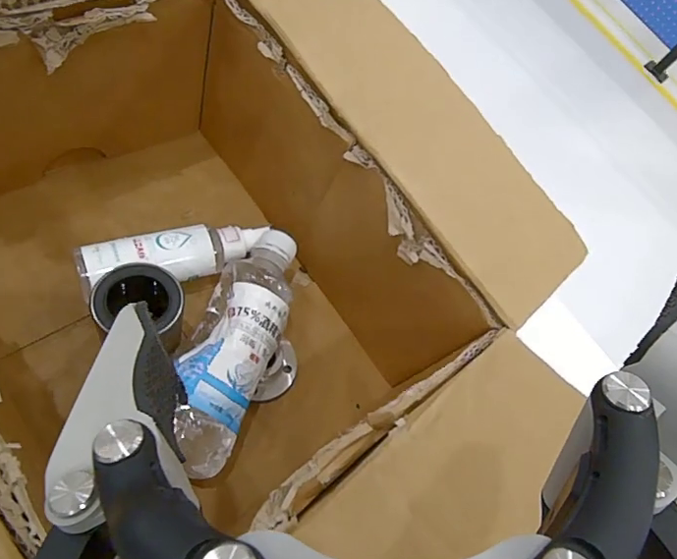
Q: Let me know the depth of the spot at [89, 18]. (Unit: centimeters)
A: The camera is 28.7 cm from the spot at [89, 18].
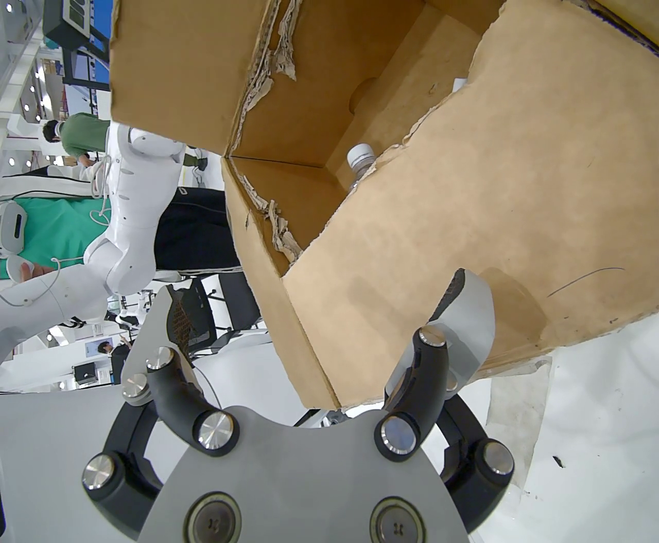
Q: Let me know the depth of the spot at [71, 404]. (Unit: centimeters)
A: The camera is 30.9 cm from the spot at [71, 404].
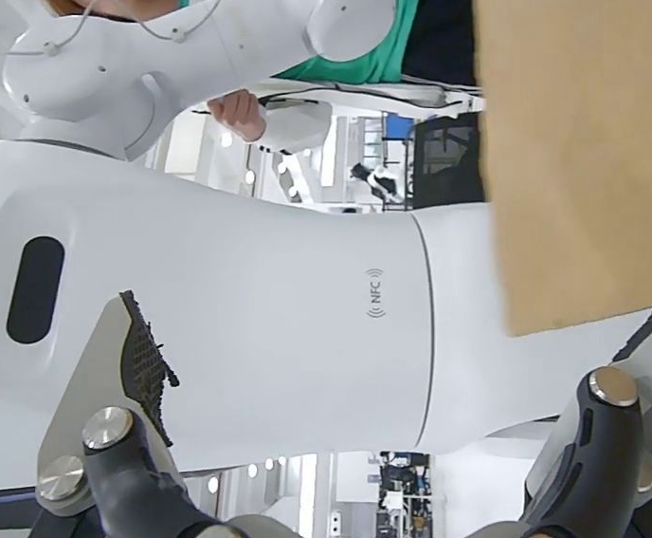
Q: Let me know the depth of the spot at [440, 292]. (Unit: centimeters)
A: The camera is 33.6 cm from the spot at [440, 292].
